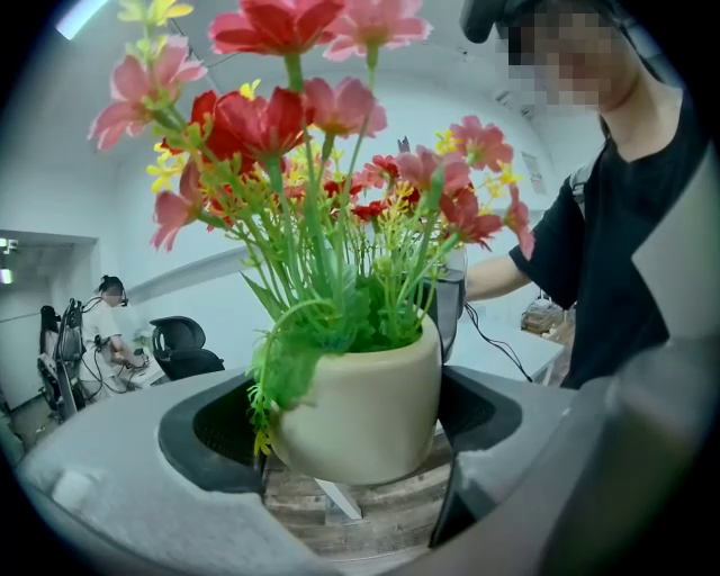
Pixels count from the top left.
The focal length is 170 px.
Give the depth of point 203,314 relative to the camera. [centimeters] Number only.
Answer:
118.6
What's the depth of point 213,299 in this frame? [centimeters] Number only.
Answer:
119.0
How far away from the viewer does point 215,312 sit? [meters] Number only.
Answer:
1.201
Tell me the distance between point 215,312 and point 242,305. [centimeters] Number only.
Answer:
29.1
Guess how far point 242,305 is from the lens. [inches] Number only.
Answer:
48.3
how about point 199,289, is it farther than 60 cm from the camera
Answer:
Yes.
